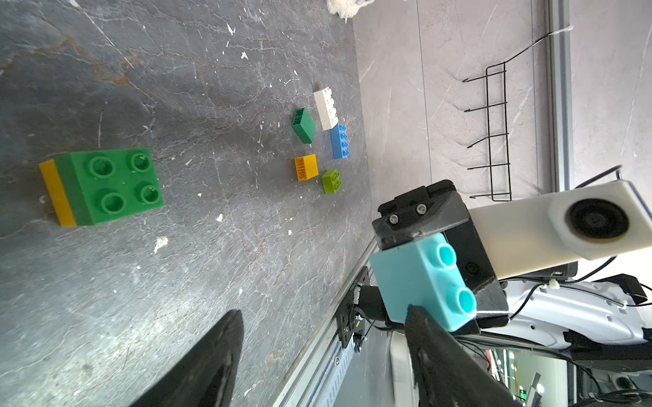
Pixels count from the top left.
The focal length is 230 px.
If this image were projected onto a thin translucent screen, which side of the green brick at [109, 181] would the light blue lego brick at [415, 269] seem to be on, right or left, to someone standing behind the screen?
Left.
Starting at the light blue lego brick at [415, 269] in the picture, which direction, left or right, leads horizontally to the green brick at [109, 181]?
Left.
